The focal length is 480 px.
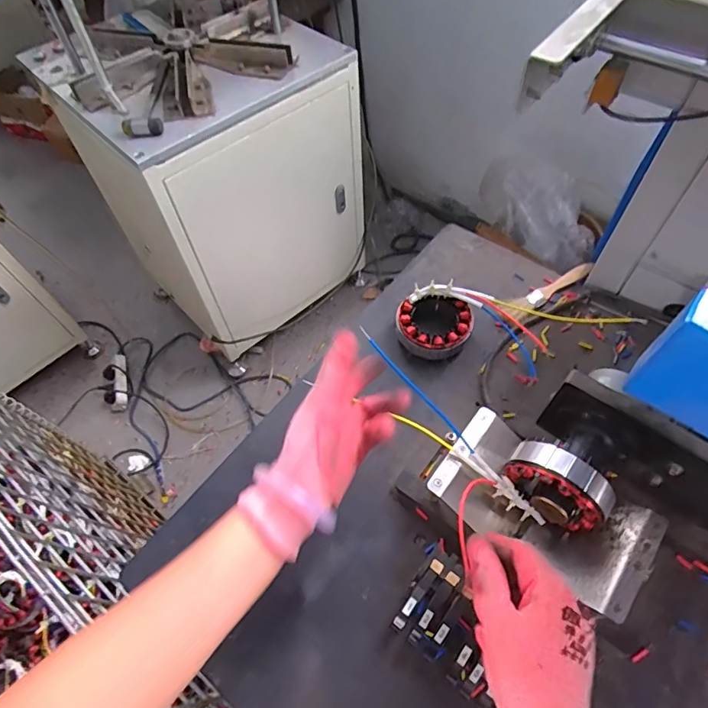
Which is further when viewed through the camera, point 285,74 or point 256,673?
point 285,74

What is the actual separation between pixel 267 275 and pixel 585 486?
42.58 inches

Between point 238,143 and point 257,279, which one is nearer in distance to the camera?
point 238,143

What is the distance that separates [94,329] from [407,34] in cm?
138.4

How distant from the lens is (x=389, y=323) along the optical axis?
60.7 centimetres

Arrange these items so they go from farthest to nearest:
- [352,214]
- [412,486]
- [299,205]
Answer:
[352,214] > [299,205] > [412,486]

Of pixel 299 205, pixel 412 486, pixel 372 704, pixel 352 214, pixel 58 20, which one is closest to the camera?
pixel 372 704

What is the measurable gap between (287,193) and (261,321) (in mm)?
369

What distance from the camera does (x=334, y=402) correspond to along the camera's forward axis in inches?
13.54

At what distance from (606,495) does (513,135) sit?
1.32 meters

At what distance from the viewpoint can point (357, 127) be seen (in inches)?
46.82

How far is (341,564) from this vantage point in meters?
0.46

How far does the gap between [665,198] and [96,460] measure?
123.7 cm

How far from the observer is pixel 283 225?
4.124 feet

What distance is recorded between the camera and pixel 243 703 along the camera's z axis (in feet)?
1.32

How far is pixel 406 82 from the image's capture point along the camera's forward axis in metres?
1.63

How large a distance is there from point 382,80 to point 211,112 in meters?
0.88

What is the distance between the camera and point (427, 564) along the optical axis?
16.94 inches

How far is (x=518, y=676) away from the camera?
27.7 cm

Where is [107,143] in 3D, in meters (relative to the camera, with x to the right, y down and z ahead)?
(-0.495, -0.423, 0.972)

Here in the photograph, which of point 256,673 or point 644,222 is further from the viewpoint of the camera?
point 644,222

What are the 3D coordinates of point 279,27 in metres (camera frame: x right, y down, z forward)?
(-0.171, -0.743, 1.115)

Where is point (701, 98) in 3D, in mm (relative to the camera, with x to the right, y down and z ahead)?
(293, -216, 416)
